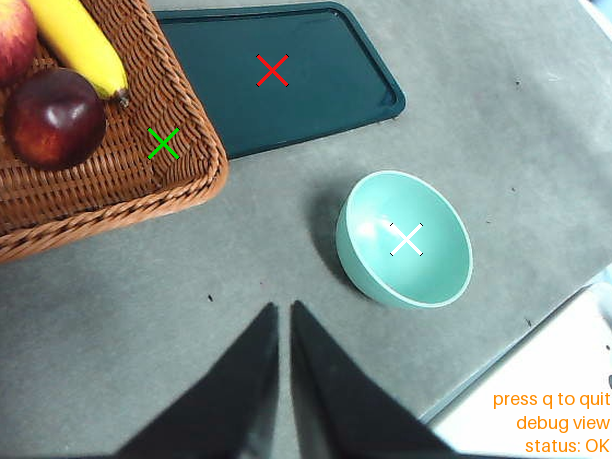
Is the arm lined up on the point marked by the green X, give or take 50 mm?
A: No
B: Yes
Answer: A: No
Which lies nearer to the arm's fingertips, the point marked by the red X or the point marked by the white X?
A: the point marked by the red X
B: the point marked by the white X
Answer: B: the point marked by the white X
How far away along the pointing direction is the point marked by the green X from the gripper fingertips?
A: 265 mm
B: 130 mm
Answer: A: 265 mm
